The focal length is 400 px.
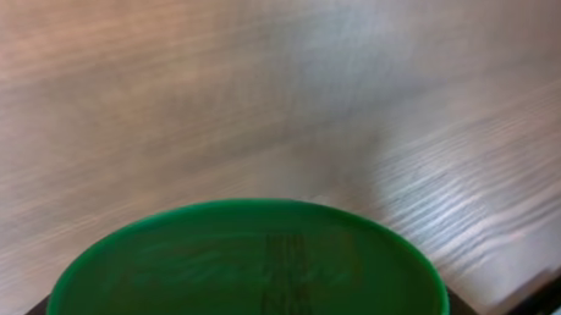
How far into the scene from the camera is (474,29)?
0.329 meters

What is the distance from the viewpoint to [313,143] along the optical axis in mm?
275

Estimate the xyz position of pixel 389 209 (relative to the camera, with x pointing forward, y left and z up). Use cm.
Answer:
(32.3, -8.6, -4.1)

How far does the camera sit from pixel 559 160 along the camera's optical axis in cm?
42.9

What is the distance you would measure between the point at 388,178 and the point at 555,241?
0.273 metres

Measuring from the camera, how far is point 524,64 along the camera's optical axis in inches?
14.54

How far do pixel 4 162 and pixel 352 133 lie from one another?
8.49 inches

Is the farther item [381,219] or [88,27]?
[381,219]

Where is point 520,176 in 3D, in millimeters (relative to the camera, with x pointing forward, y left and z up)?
(401, -232, -18)

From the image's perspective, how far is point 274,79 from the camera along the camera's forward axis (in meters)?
0.250

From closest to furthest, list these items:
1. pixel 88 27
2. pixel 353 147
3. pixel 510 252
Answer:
pixel 88 27 < pixel 353 147 < pixel 510 252

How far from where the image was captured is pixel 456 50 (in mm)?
323

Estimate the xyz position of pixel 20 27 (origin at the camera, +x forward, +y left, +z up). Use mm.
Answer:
(179, 125, 63)

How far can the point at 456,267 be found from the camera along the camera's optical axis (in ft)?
1.254

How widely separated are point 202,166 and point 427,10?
20.4cm

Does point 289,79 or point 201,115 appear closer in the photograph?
point 201,115

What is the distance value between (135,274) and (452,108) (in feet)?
1.027

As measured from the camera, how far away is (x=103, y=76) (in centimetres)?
20.1

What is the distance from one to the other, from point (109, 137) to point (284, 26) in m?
0.124

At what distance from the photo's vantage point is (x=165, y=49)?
0.214 metres

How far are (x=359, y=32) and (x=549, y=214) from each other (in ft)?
1.050

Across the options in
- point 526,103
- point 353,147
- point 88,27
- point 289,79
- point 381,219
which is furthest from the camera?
point 526,103

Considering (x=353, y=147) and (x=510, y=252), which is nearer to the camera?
(x=353, y=147)
